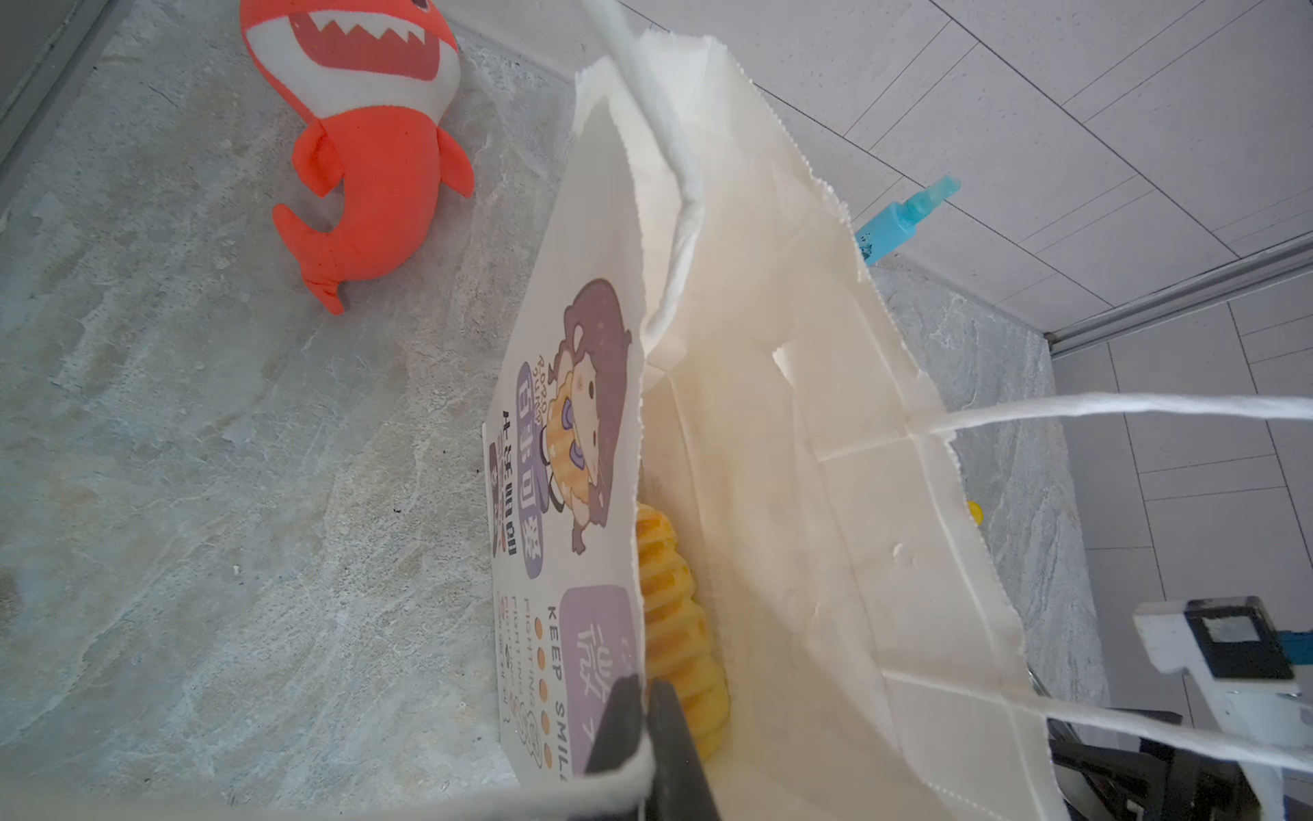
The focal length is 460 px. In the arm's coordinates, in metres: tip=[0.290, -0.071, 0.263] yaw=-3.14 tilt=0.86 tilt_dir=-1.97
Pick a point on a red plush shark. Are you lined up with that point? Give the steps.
Red plush shark: pixel (362, 63)
Where the gripper would land, going straight down: (572, 666)
Gap right in the picture ~ -0.111 m
Gap up in the picture ~ 0.311 m
Picture right, in the arm's axes = (cos(yaw), sin(yaw)) = (cos(-3.14), sin(-3.14)) = (-1.000, -0.002)
Picture up, in the arm's axes = (-sin(yaw), cos(yaw)) = (0.002, -1.000)
Move = gap right * picture right + gap up * picture up = -0.111 * (-1.000, -0.002) + 0.311 * (0.002, -1.000) = (0.112, -0.311) m
Target = tip + move = (0.290, -0.071) + (0.112, -0.311) = (0.402, -0.382) m
Length of the move = sqrt(0.112**2 + (-0.311)**2) = 0.331 m
Lined up (within 0.02 m)? 0.331 >= 0.02, so no
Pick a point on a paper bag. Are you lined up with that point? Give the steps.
Paper bag: pixel (872, 733)
Where the gripper would land, going straight down: (572, 666)
Gap right in the picture ~ 0.126 m
Gap up in the picture ~ -0.032 m
Picture right, in the arm's axes = (cos(yaw), sin(yaw)) = (cos(-3.14), sin(-3.14)) = (-1.000, -0.002)
Picture up, in the arm's axes = (-sin(yaw), cos(yaw)) = (0.002, -1.000)
Move = gap right * picture right + gap up * picture up = 0.126 * (-1.000, -0.002) + (-0.032) * (0.002, -1.000) = (-0.126, 0.032) m
Target = tip + move = (0.290, -0.071) + (-0.126, 0.032) = (0.164, -0.039) m
Length of the move = sqrt((-0.126)**2 + 0.032**2) = 0.130 m
Lined up (within 0.02 m)? 0.130 >= 0.02, so no
